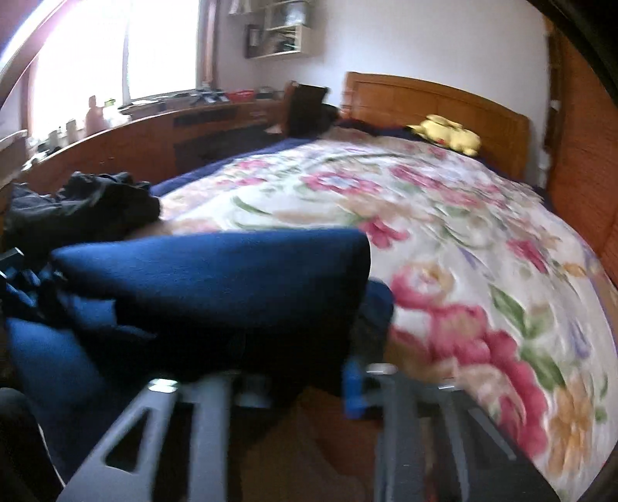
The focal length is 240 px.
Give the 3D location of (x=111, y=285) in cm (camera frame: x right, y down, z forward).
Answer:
(-8.4, 1.0, 7.6)

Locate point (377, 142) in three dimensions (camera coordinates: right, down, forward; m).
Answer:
(0.388, -0.664, 1.154)

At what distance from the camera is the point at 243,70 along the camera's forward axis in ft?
4.85

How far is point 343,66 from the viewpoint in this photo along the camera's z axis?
1.36 meters

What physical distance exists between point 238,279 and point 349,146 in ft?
3.52

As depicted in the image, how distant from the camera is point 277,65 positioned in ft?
5.10

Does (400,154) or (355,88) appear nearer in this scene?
(400,154)

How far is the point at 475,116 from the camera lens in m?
1.06

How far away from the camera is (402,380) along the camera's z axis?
0.216 feet

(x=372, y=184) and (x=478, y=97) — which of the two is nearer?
(x=372, y=184)

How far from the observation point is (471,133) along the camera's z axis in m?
1.02

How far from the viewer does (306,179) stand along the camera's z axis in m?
0.54

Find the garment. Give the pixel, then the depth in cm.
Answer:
(216, 278), 8.5 cm

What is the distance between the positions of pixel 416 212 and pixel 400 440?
17.02 inches

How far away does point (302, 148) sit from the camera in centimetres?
88.9

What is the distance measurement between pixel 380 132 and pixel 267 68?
131.5 cm

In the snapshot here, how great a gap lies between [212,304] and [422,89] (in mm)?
1815

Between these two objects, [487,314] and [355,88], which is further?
[355,88]
